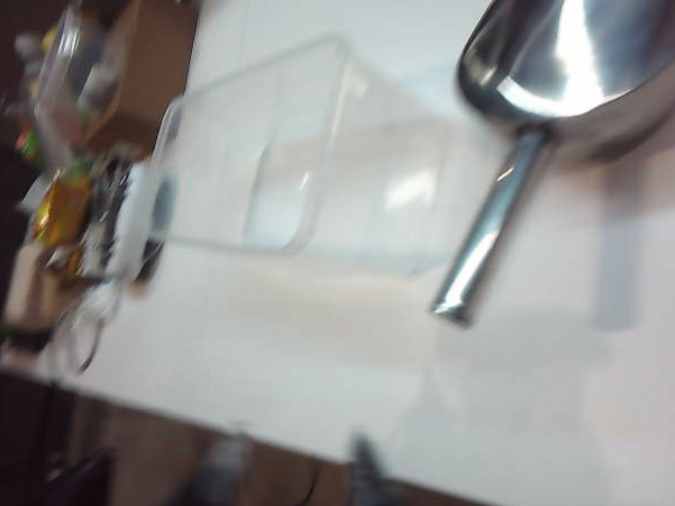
> How far from the camera would you say the surface at (75, 494) is? Report lengths in cm. Round it.
8 cm
> Please determine whether the surface at (658, 104) is closer to the camera than the surface at (502, 426). Answer yes or no.
yes
> Is the surface at (27, 111) or the surface at (455, 56) the nearer one?
the surface at (455, 56)
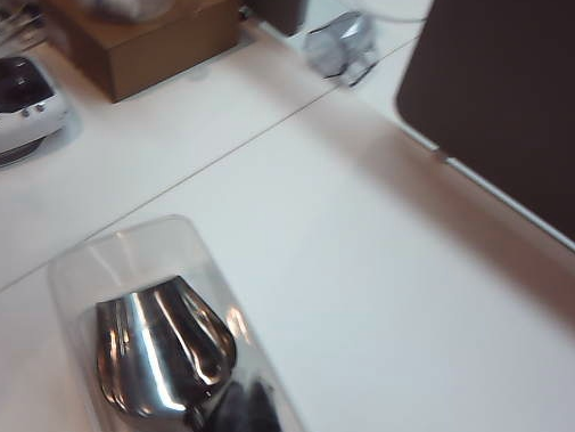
> How far from the camera would you say the surface at (393, 162) is? Report lengths in cm. Round it.
72 cm
> Please determine whether the surface at (345, 245) is closer to the camera than the surface at (408, 400). Answer yes or no.
no
